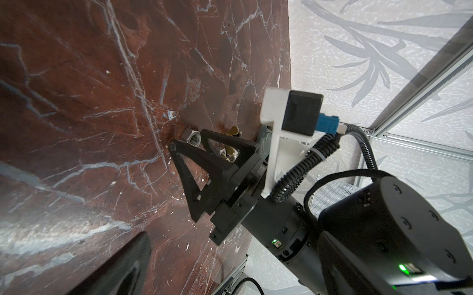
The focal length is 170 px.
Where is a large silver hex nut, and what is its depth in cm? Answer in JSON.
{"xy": [191, 135], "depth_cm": 19.5}
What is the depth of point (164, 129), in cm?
17.3
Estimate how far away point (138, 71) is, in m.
0.134
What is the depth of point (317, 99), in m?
0.116
